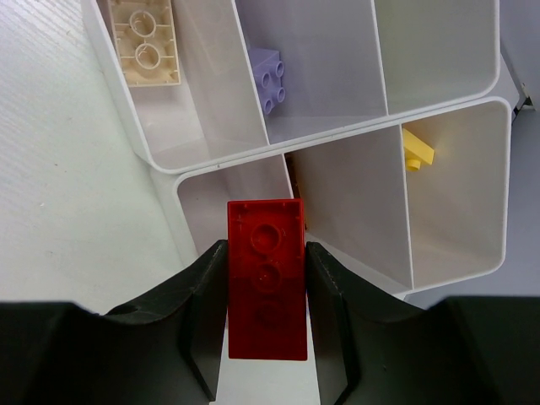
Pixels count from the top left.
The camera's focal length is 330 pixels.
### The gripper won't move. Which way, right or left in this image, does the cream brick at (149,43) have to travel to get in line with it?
right

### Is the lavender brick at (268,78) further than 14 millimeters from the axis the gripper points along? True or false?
true

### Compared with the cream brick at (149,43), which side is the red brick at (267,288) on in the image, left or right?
right

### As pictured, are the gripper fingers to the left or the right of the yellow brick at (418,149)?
left

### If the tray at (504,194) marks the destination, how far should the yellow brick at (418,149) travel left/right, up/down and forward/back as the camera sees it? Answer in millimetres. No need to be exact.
right: 36 millimeters, down: 25 millimeters, back: 17 millimeters

